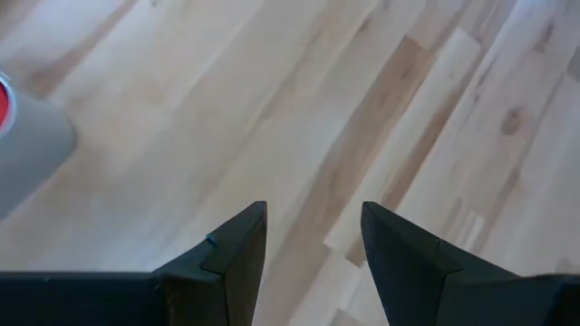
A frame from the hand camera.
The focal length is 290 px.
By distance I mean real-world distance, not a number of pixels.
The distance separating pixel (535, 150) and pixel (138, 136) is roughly 41.2 centimetres.
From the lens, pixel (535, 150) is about 32.4 centimetres away.
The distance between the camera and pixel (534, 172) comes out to 32.1 centimetres.
